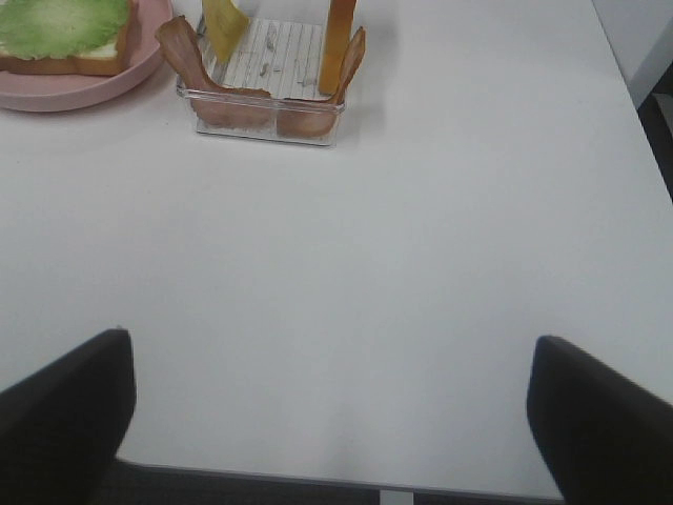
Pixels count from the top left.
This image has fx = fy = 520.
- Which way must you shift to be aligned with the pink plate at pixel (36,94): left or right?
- Left.
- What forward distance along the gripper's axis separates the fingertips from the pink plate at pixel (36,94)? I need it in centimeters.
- Approx. 33.0 centimeters.
